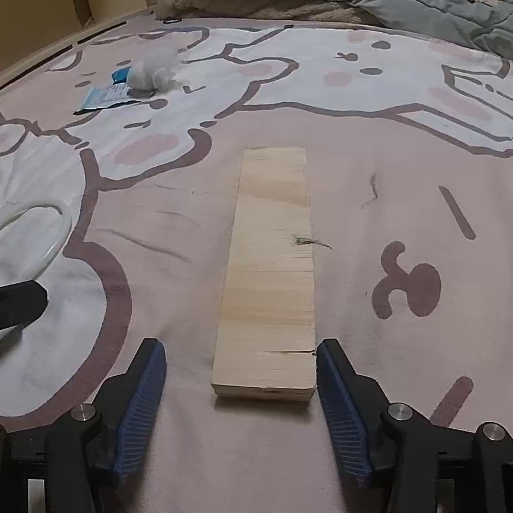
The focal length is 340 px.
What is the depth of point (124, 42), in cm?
46.3
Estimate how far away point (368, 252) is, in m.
0.131
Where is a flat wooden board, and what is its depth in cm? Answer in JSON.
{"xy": [269, 269], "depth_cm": 12.0}
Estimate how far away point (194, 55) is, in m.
0.395
